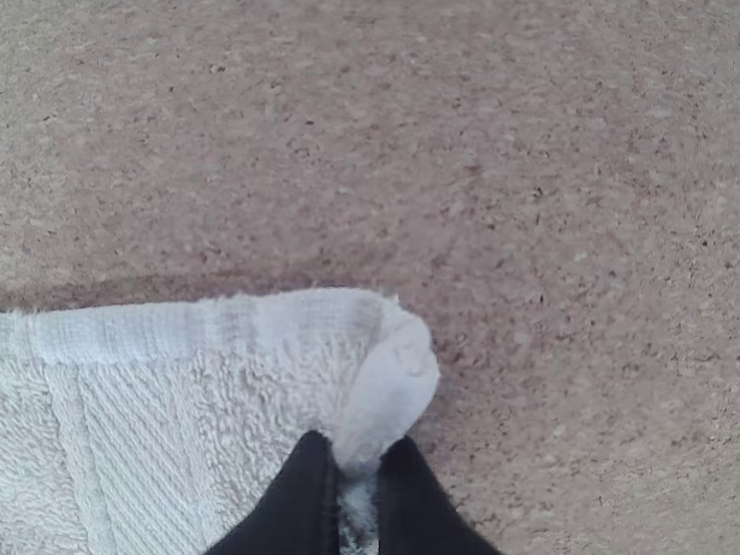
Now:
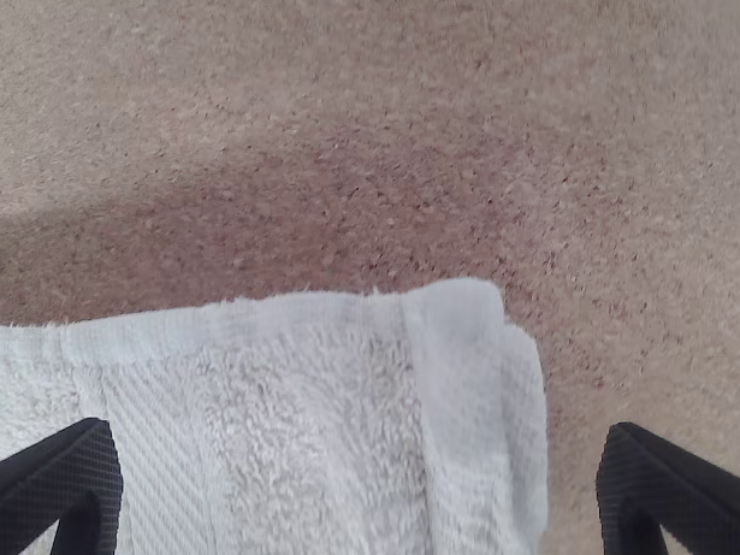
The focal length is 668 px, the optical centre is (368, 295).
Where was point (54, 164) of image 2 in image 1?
out of view
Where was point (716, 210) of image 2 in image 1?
out of view
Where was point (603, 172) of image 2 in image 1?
out of view
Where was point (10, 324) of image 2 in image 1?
out of view
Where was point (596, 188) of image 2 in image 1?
out of view
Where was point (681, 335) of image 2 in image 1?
out of view
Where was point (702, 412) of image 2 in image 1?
out of view
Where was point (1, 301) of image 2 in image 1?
out of view
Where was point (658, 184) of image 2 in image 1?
out of view
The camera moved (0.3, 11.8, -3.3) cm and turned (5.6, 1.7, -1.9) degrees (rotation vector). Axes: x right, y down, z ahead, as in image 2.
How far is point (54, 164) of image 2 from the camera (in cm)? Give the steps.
In image 1: out of view, so can't triangulate
Estimated depth ≈ 13.9 cm
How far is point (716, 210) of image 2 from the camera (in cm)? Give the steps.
In image 1: out of view, so can't triangulate
Estimated depth ≈ 13.7 cm
